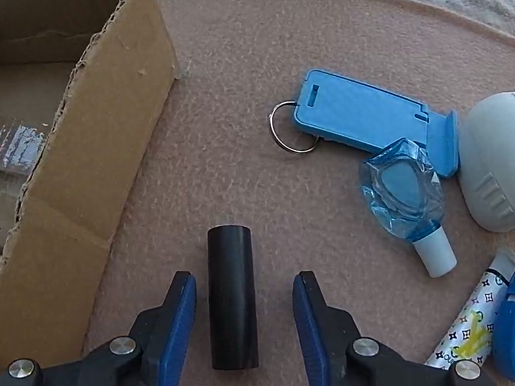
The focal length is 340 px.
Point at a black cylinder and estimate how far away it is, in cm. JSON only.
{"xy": [231, 296], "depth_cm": 11.2}
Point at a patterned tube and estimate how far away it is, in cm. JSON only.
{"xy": [468, 322], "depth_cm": 10.3}
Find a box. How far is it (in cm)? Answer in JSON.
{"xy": [107, 140], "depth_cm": 11.3}
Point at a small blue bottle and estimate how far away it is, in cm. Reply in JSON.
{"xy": [404, 196], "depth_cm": 12.0}
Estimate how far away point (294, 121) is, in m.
0.143
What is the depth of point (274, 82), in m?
0.163
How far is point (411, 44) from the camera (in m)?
0.168
